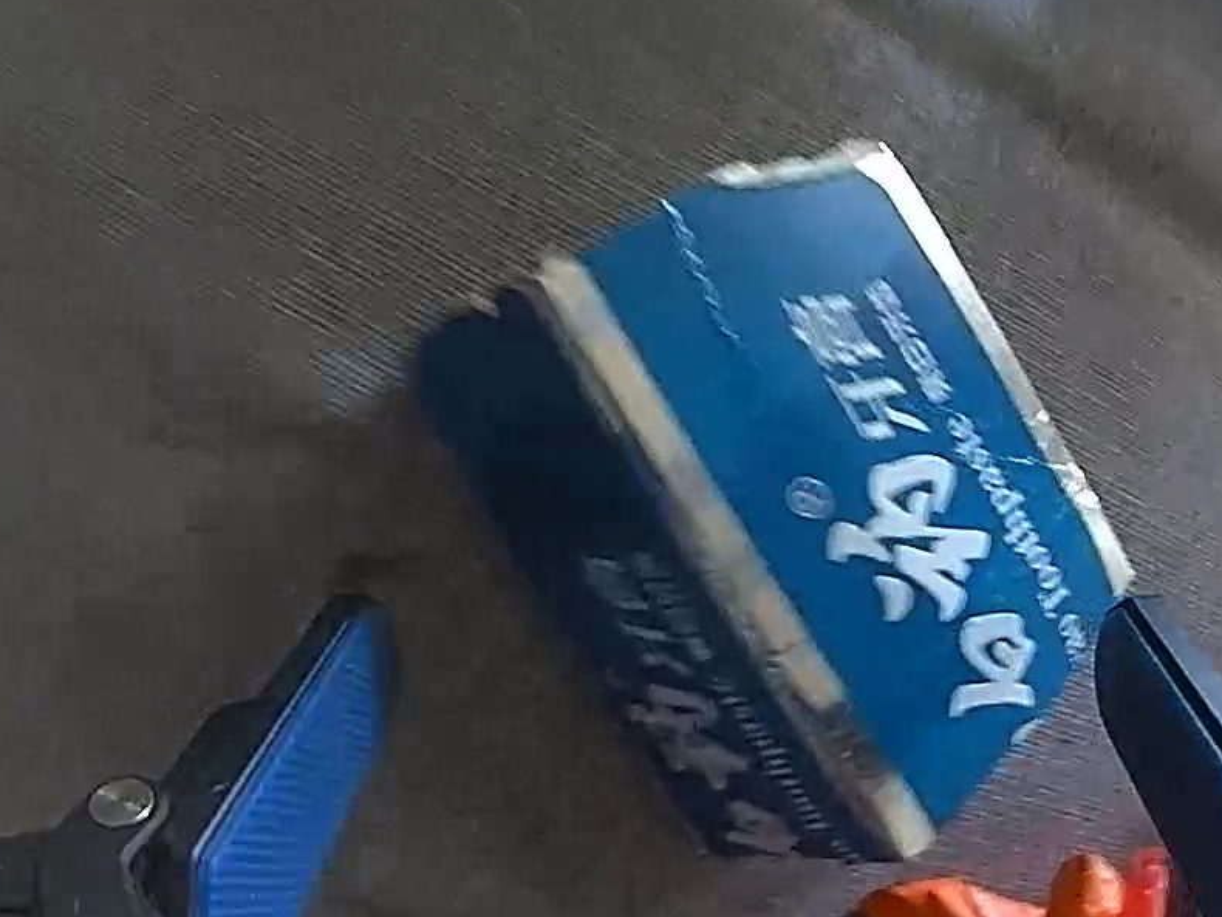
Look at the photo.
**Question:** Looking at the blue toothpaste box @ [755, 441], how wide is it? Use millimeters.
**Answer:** 73 mm

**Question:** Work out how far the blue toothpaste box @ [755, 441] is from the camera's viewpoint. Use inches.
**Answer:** 4.5 in

